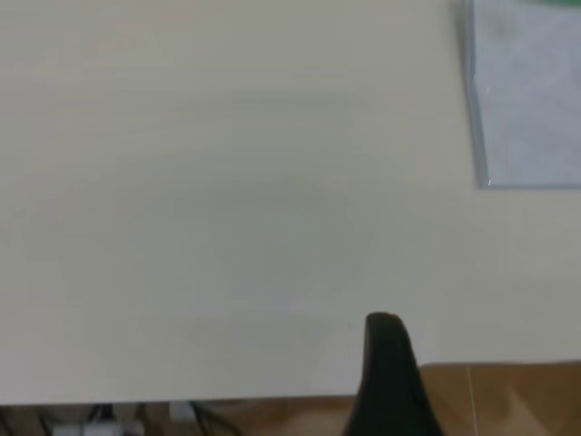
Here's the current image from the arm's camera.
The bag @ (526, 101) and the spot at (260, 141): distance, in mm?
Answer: A straight line from the bag @ (526, 101) to the spot at (260, 141) would be 275 mm long.
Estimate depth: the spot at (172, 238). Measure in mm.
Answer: The camera is separated from the spot at (172, 238) by 509 mm.
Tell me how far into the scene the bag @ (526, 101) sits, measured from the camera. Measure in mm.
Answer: The distance from the camera to the bag @ (526, 101) is 572 mm.
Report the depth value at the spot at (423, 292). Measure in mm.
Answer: Relative to the camera, the spot at (423, 292) sits at a depth of 502 mm.
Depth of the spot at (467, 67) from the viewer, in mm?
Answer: Along the camera's viewing axis, the spot at (467, 67) is 584 mm out.
